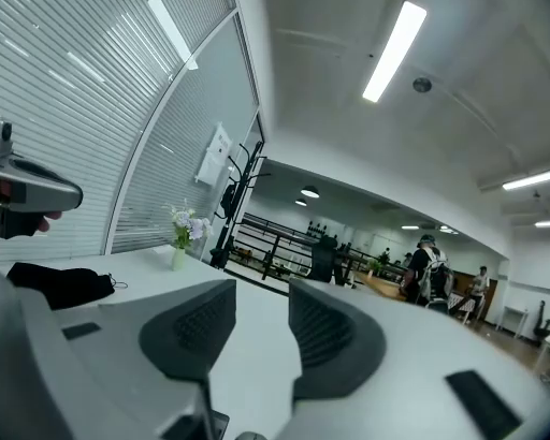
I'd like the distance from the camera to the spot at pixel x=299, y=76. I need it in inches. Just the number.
80.9

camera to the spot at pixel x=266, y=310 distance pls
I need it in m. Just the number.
0.731

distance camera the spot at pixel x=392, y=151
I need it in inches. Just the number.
99.3

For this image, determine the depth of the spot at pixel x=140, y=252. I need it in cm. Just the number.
70.5

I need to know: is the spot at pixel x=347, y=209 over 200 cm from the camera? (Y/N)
Y

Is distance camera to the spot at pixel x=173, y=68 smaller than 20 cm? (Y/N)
N

